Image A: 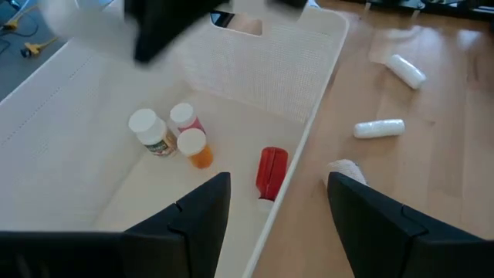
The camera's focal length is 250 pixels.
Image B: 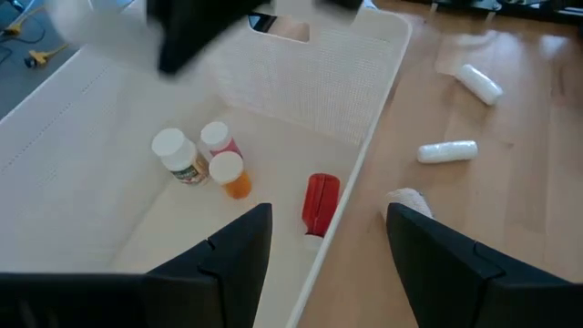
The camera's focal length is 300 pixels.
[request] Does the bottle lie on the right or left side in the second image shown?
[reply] Left
